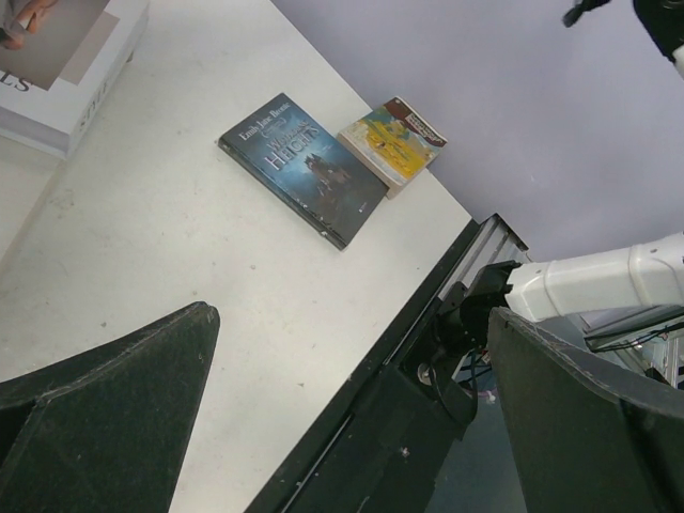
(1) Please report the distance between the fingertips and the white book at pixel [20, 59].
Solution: Approximately 44.1 cm.
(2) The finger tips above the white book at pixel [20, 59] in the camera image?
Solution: No.
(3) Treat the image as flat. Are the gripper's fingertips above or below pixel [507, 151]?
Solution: Below.
